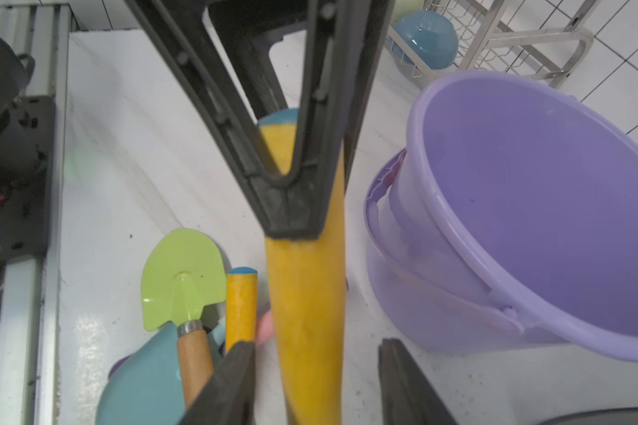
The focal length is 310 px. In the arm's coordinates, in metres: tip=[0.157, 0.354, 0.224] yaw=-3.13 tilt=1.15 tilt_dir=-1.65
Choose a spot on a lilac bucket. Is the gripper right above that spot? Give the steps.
Lilac bucket: pixel (539, 236)
Where the gripper would land: (269, 412)
Offset right in the picture ≈ 0.254 m
Offset up in the picture ≈ 0.138 m
Picture right, in the arm's axes = (cos(yaw), sin(yaw)) = (cos(-3.13), sin(-3.13)) = (-1.000, -0.012)
Picture up, in the arm's axes = (-sin(yaw), cos(yaw)) = (0.012, -1.000)
Move = offset right · picture right + offset up · picture up = 0.254 · (-1.000, -0.012) + 0.138 · (0.012, -1.000) = (-0.252, -0.141) m
Target = tip + move = (0.157, 0.354) + (-0.252, -0.141) = (-0.095, 0.213) m
Length of the move = √((-0.252)² + (-0.141)²) = 0.289 m
Lined up (within 0.02 m)? 0.289 ≥ 0.02, so no
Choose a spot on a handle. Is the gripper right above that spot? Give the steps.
Handle: pixel (194, 353)
Where the gripper would land: (269, 412)
Offset right in the picture ≈ -0.063 m
Offset up in the picture ≈ 0.031 m
Picture right, in the arm's axes = (cos(yaw), sin(yaw)) = (cos(-3.13), sin(-3.13)) = (-1.000, -0.012)
Picture up, in the arm's axes = (-sin(yaw), cos(yaw)) = (0.012, -1.000)
Move = offset right · picture right + offset up · picture up = -0.063 · (-1.000, -0.012) + 0.031 · (0.012, -1.000) = (0.063, -0.030) m
Target = tip + move = (0.157, 0.354) + (0.063, -0.030) = (0.220, 0.324) m
Length of the move = √(0.063² + (-0.030)²) = 0.070 m
Lined up (within 0.02 m)? 0.070 ≥ 0.02, so no
